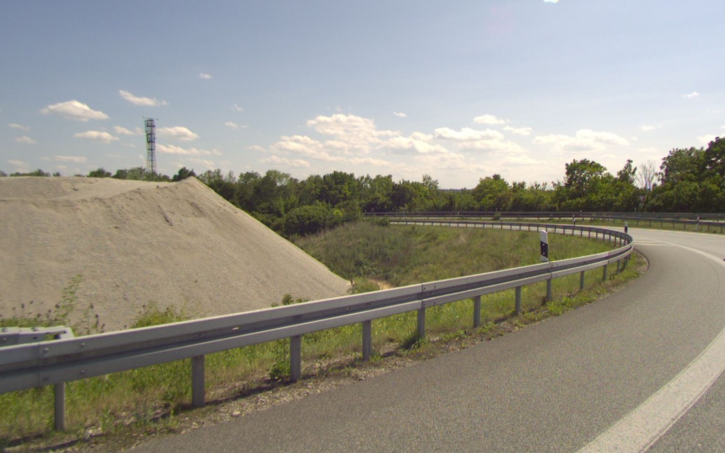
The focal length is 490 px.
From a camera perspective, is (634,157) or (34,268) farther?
(634,157)

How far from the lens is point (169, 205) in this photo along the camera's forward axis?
113 ft

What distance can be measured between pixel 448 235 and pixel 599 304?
45112 millimetres

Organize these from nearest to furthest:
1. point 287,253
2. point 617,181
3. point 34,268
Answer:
point 34,268
point 287,253
point 617,181

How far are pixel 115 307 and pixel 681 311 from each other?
82.5ft

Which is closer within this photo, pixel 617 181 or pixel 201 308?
pixel 201 308

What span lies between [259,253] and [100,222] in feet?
33.5

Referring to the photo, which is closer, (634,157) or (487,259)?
(487,259)

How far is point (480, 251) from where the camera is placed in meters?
43.6

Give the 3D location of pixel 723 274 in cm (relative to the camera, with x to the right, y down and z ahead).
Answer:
(959, 123, 1265)

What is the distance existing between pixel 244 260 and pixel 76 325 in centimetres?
1144

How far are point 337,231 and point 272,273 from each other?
27.3 metres

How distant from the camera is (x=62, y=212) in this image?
29.5 m

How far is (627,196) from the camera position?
218ft

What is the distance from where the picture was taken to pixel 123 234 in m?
29.9

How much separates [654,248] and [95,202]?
31.8 m

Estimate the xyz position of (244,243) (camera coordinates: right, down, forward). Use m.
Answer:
(-8.43, 1.18, 35.34)

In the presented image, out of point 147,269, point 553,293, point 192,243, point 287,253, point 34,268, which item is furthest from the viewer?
point 287,253

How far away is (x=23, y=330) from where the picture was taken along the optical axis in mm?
22870

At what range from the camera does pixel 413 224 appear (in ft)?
238

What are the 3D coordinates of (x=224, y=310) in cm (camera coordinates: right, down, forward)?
(-785, 461, 2831)

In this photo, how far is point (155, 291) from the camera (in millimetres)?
27366

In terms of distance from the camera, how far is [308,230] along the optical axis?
243ft
